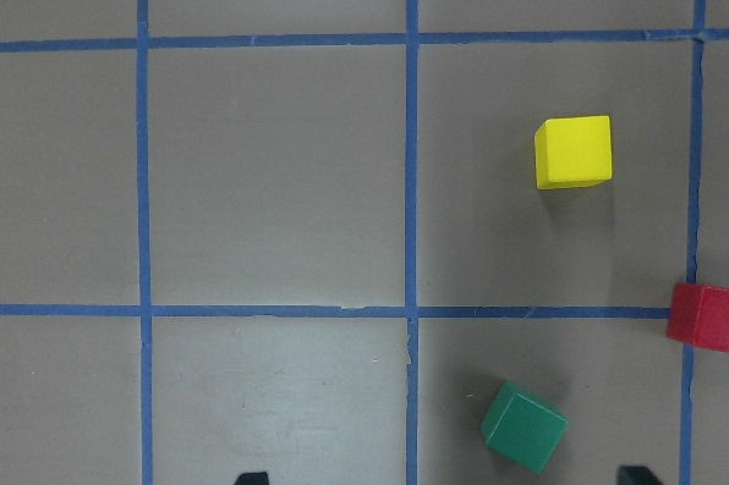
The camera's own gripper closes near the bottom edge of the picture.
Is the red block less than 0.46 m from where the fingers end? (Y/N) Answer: Y
